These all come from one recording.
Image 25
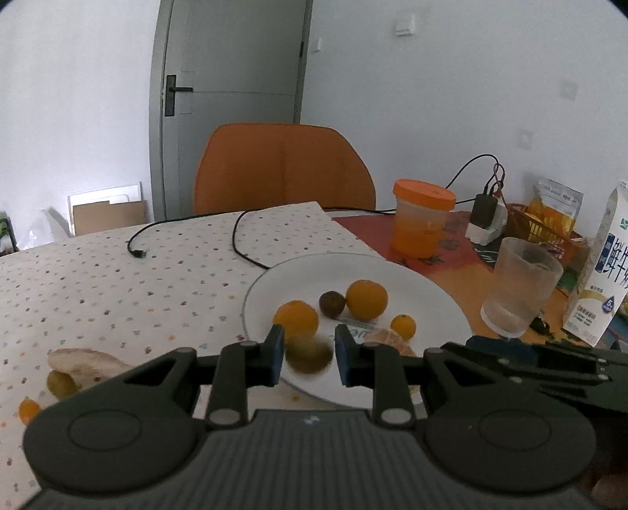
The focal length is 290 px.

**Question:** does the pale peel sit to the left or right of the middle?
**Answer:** left

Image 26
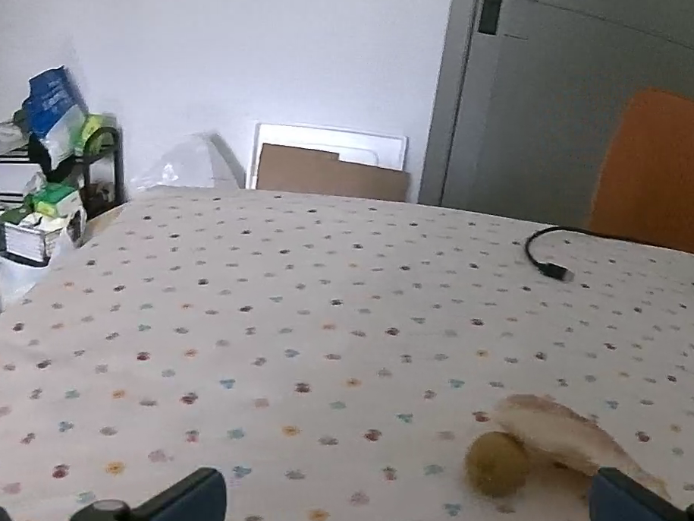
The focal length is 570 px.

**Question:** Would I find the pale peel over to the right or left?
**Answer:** right

